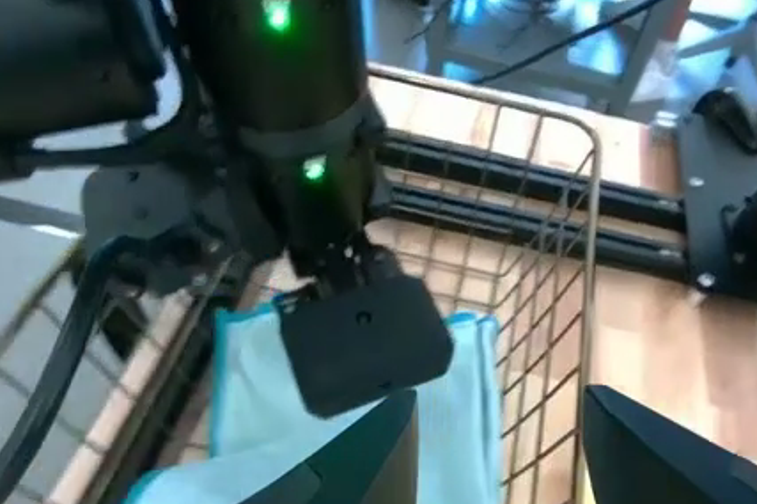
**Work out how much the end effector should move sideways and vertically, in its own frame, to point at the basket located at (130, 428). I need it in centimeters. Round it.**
left 18 cm / down 10 cm

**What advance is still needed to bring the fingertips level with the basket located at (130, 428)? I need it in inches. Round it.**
6 in

